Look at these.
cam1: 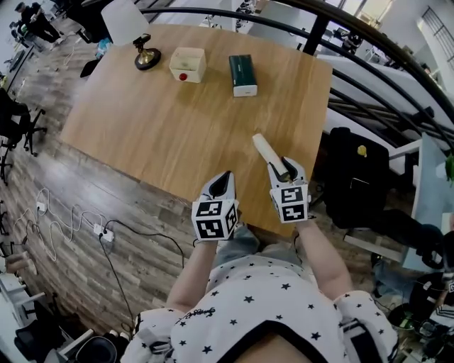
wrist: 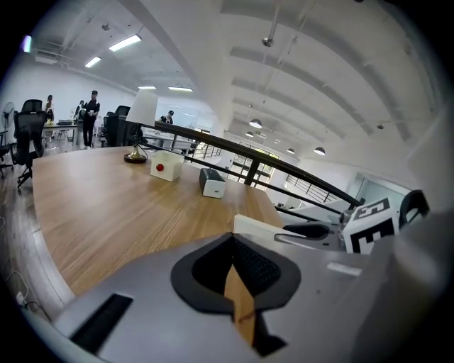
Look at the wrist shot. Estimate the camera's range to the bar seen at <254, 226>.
0.22 m.

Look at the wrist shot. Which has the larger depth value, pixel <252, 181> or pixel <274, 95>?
Pixel <274, 95>.

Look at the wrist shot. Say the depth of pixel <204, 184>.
0.42 m.

